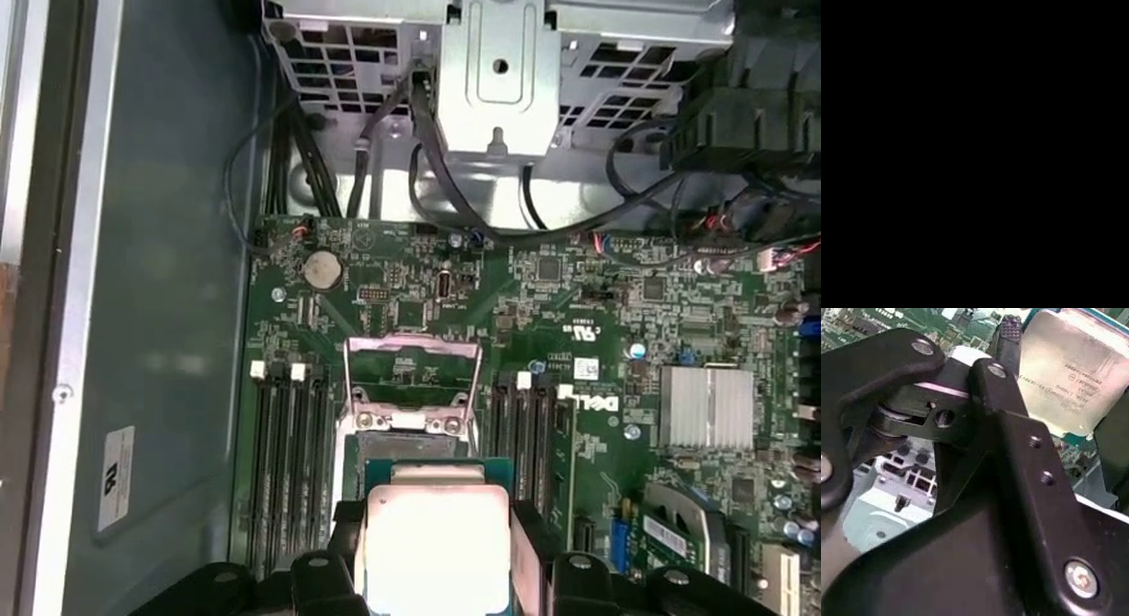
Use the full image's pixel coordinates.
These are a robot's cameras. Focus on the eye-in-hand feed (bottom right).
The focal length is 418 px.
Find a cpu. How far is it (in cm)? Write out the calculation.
Position in the image: (1080, 367)
Edge pixels: (1021, 339), (1119, 397)
Size in the image = √((1119 − 1021)² + (397 − 339)²) = 114 px
True size ≈ 4.1 cm
Depth = focal length × true size / size in the image = 418 × 4.1 / 114 = 15.0 cm
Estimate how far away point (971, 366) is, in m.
0.12
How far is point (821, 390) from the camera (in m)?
0.08
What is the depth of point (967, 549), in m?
0.06
